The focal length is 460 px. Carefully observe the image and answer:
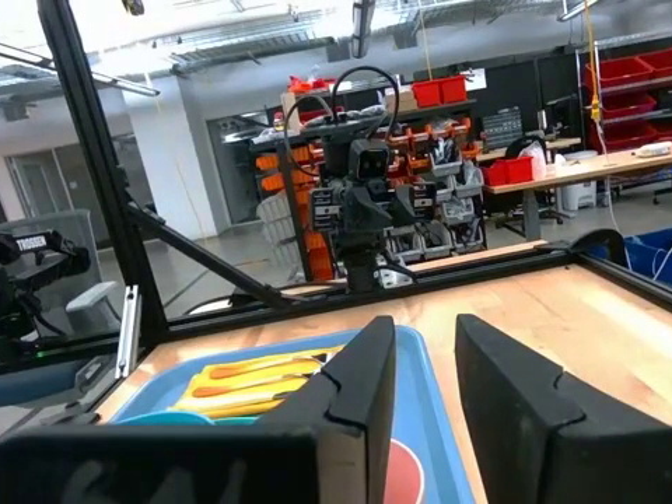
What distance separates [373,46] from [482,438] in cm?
502.4

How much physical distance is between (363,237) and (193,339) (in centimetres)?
33.1

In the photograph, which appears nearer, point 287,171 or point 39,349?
point 39,349

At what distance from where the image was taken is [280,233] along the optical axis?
9.129ft

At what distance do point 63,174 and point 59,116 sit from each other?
1.860 ft

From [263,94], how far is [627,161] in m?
3.850

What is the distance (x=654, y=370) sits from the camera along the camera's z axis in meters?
0.412

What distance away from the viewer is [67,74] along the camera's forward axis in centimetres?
68.6

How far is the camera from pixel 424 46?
4533mm

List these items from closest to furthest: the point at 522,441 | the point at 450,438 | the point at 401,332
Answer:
1. the point at 522,441
2. the point at 450,438
3. the point at 401,332

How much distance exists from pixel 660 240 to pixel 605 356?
8.818 ft

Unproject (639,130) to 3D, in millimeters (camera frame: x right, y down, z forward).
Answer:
(2328, -932, 3265)

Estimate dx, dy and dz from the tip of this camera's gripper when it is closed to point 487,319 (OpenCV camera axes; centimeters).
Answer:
(19.1, 7.6, 50.8)

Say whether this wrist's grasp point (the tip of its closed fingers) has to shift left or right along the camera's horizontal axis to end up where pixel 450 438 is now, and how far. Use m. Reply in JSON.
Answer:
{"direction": "right", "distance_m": 0.071}

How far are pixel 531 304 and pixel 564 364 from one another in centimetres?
18.6

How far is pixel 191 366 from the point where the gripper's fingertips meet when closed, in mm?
596

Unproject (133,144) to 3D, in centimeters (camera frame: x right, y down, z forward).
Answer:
(-214.4, -114.2, 503.8)

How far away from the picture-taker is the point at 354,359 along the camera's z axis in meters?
0.079

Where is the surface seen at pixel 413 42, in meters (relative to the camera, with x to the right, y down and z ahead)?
(0.798, -2.141, 4.572)

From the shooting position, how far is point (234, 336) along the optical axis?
75.4cm

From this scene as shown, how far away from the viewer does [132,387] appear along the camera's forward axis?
639mm

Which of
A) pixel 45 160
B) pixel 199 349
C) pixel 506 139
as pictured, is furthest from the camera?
pixel 45 160

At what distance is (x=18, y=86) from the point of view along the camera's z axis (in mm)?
4733

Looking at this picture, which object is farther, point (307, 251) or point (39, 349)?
point (307, 251)

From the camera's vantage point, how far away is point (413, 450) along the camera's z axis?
38.2 centimetres

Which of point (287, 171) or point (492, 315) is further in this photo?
point (287, 171)

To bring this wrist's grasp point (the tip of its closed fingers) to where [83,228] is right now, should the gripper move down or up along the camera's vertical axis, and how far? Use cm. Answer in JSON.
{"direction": "up", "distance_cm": 11.5}
